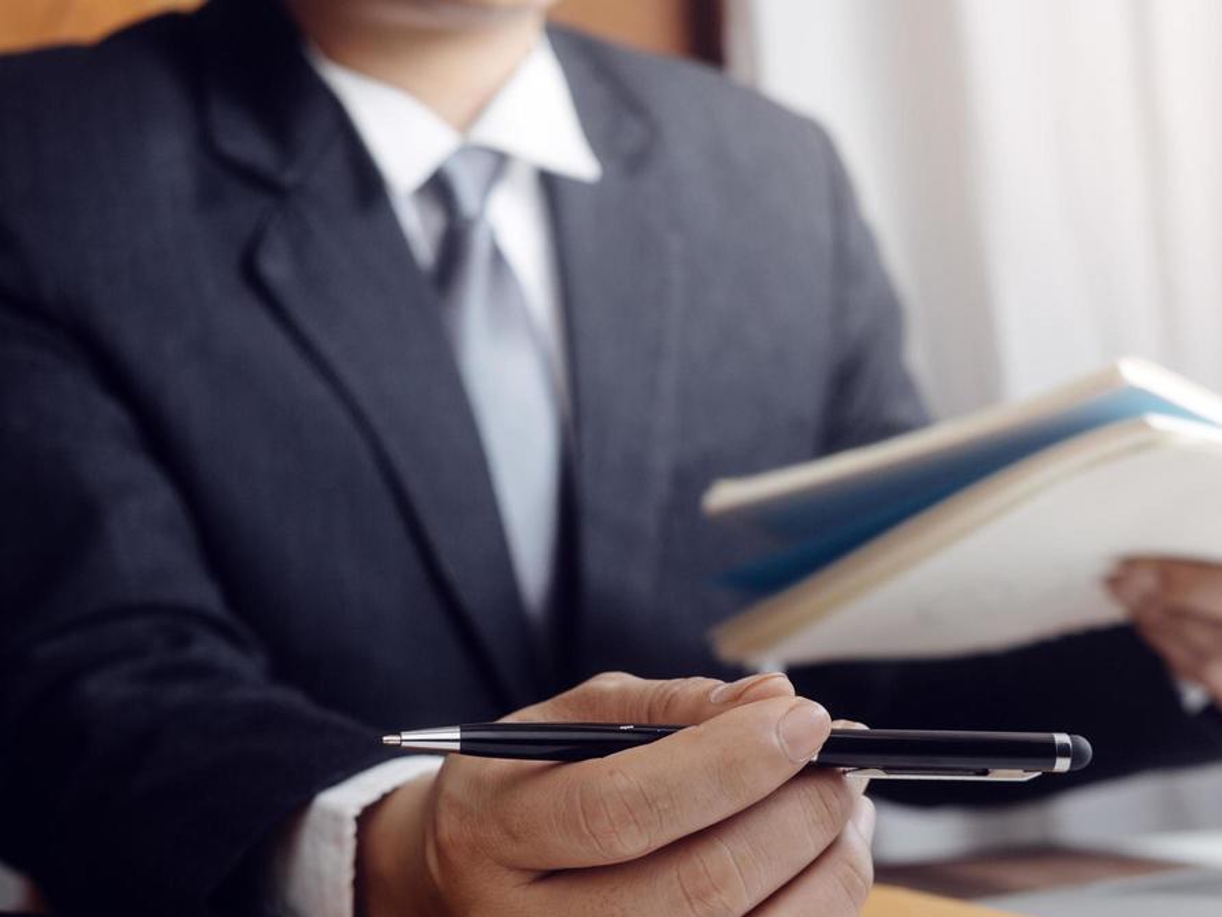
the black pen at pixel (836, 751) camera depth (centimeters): 48
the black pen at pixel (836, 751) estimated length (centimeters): 14
